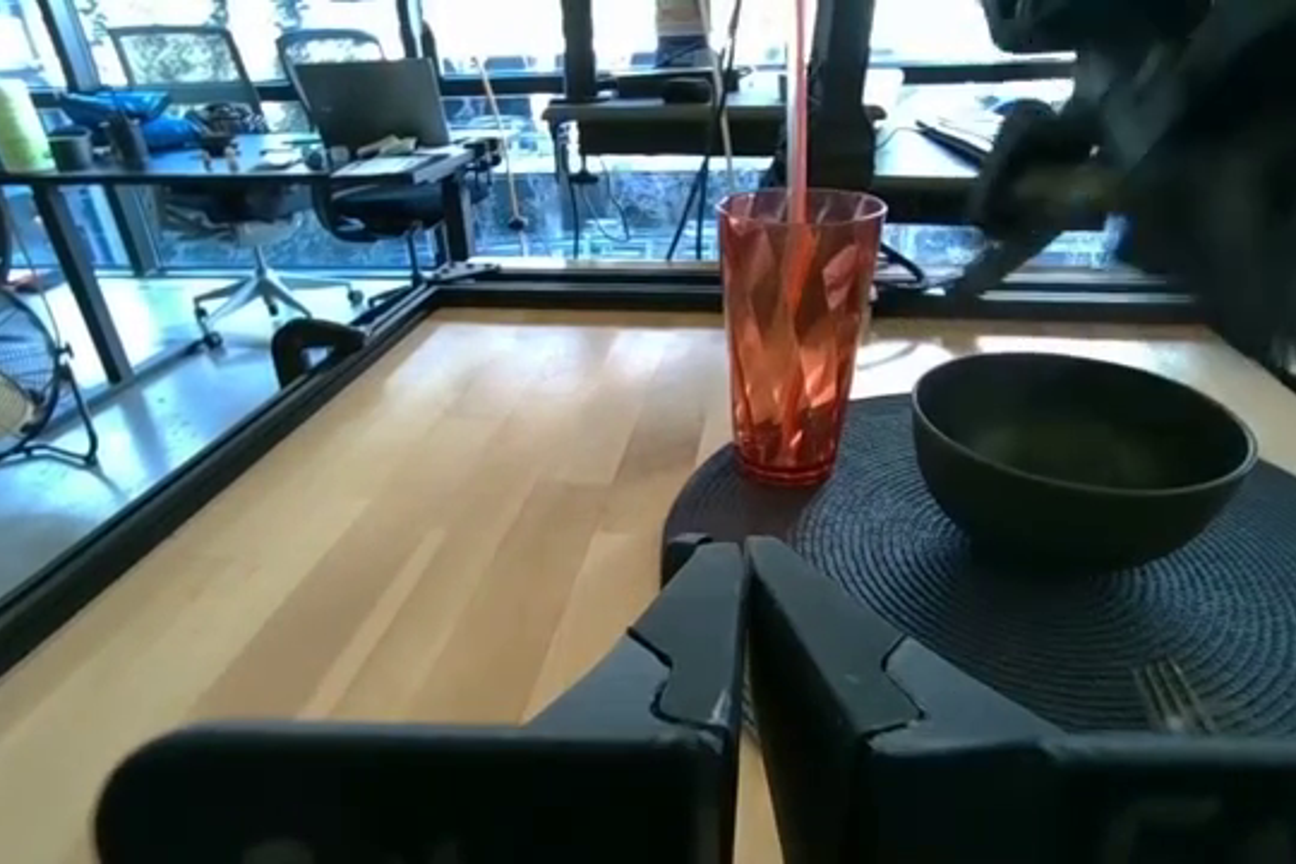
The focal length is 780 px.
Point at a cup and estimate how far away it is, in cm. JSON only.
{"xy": [800, 255], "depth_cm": 40.1}
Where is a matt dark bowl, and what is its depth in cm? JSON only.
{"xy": [1088, 459], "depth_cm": 41.6}
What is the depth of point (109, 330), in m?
2.58
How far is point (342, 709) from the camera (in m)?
0.33
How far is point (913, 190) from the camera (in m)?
0.93
